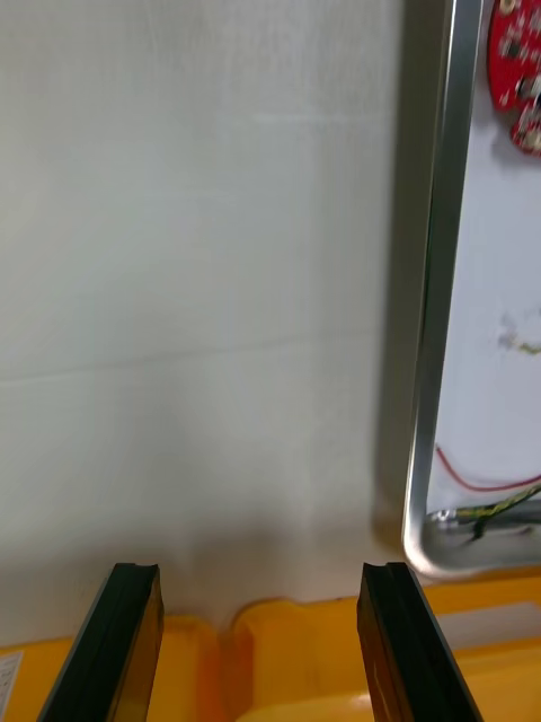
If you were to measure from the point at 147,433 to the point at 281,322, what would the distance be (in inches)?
3.47

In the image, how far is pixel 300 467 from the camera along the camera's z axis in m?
0.244

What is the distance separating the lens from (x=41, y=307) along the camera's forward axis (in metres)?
0.197

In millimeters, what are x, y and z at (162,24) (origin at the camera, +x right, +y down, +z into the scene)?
(-36, -125, 163)

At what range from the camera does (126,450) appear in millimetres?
228

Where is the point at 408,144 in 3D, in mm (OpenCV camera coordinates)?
(63, -92, 188)

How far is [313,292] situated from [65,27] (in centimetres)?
14.0

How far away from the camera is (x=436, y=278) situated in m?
0.192

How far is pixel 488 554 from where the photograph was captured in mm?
262

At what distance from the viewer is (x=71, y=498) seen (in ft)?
0.774

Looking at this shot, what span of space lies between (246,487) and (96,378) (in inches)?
3.86

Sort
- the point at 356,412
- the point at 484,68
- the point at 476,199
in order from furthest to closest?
1. the point at 356,412
2. the point at 476,199
3. the point at 484,68

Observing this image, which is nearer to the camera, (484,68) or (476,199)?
(484,68)

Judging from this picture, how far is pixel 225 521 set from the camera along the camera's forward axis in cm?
25.0

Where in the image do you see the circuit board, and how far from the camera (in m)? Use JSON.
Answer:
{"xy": [516, 67], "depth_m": 0.169}

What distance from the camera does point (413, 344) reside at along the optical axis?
8.74 inches

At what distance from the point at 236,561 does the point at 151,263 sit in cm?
17.4

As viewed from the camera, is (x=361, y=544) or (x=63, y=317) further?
(x=361, y=544)
